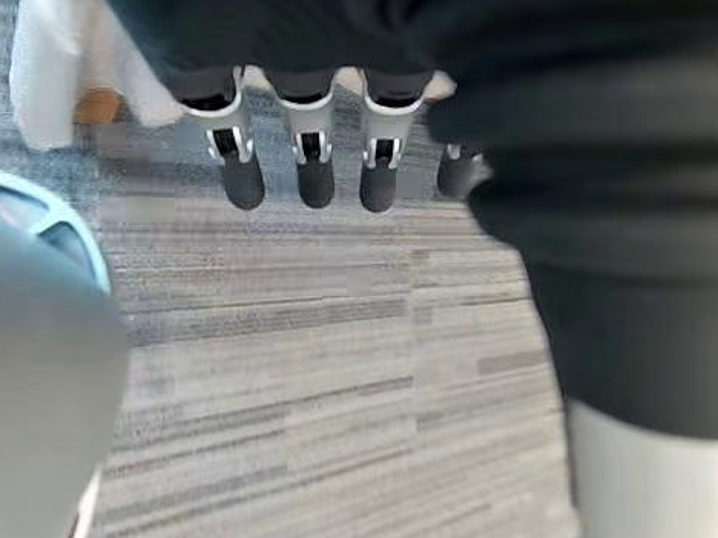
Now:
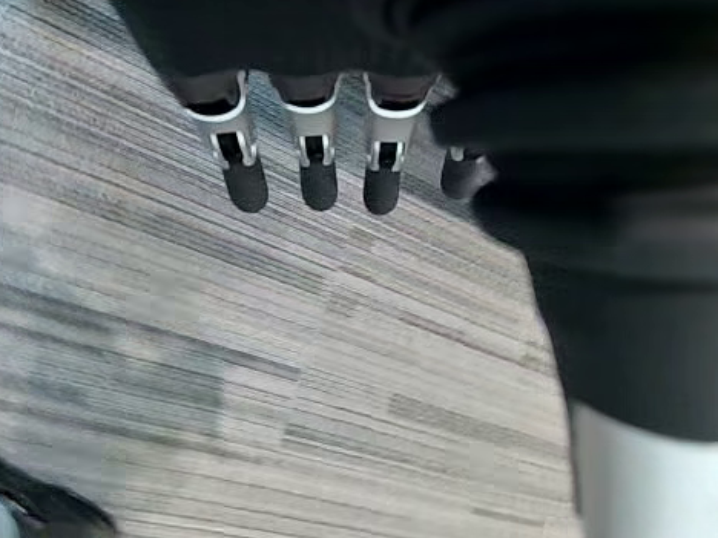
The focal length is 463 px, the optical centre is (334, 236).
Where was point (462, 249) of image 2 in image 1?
hidden
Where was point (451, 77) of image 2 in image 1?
on the gripper
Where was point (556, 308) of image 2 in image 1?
on the gripper
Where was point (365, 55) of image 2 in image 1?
on the gripper
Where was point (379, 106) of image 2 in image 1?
on the gripper
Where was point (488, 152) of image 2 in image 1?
on the gripper
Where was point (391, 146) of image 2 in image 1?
on the gripper
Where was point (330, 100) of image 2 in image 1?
on the gripper
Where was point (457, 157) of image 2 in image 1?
on the gripper
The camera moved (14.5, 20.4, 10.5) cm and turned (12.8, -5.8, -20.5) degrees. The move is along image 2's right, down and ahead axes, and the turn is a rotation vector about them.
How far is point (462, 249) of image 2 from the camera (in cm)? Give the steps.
In image 1: hidden, so can't triangulate
Depth by eye ≈ 60.6 cm
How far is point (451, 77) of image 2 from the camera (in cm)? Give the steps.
In image 1: it moves with the camera, so can't triangulate
Depth by eye ≈ 6.5 cm
